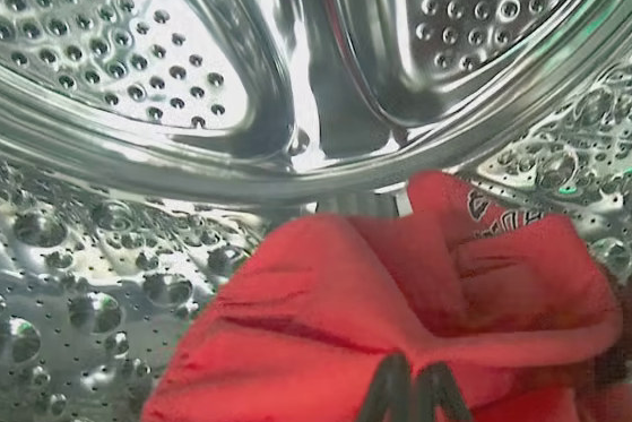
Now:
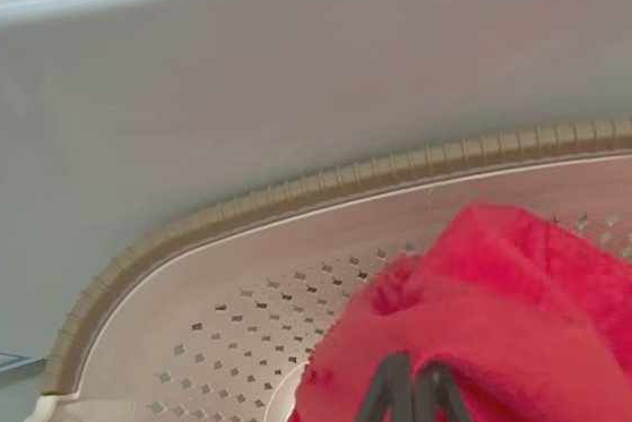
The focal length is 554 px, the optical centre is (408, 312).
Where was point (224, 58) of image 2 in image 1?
out of view
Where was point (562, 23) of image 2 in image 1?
out of view
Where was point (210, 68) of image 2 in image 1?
out of view
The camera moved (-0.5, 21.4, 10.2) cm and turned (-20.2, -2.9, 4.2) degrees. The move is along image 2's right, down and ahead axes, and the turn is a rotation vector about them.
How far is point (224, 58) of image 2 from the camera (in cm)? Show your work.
In image 1: out of view, so can't triangulate
Depth by eye ≈ 14.9 cm
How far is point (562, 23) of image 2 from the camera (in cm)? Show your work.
In image 1: out of view, so can't triangulate
Depth by eye ≈ 16.7 cm
